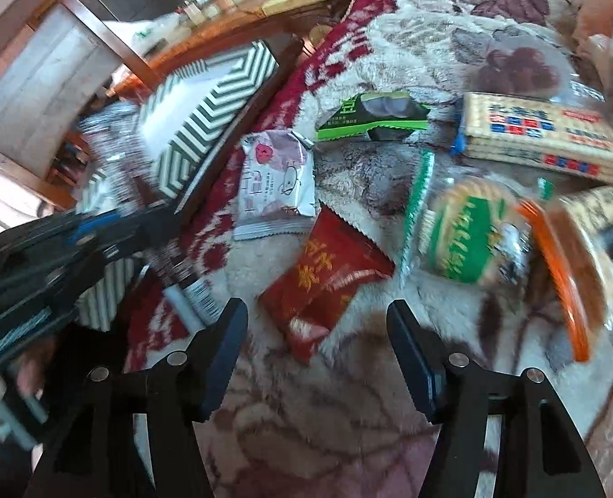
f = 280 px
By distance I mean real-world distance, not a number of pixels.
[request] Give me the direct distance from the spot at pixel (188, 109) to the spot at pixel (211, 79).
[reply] 58 mm
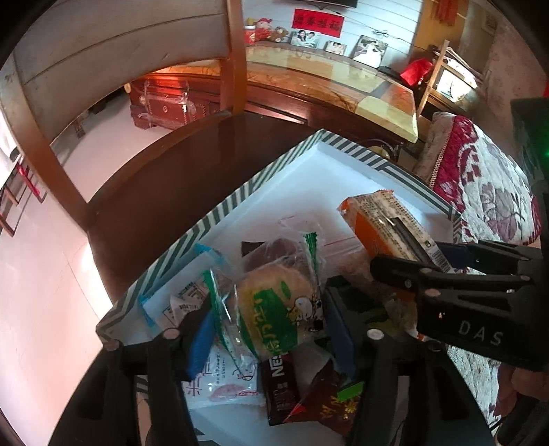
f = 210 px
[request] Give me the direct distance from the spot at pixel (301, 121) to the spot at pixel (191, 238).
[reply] 534 mm
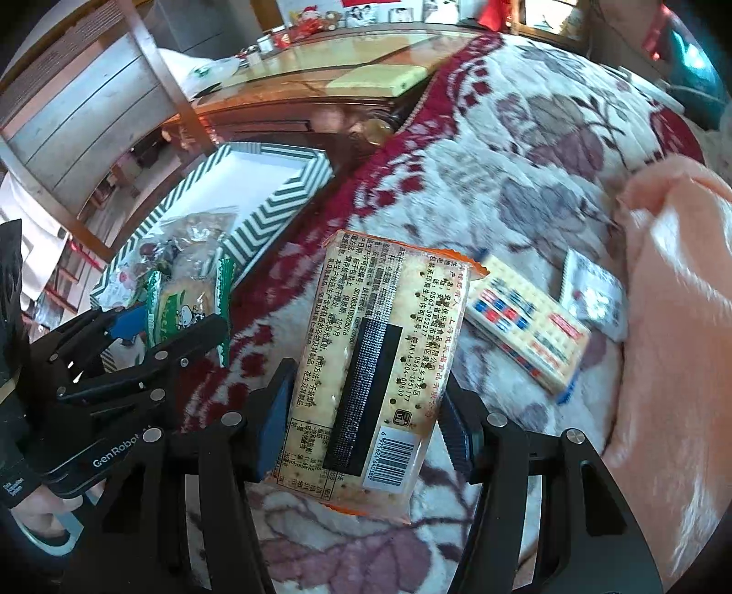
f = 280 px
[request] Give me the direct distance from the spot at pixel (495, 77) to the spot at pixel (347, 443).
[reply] 482 mm
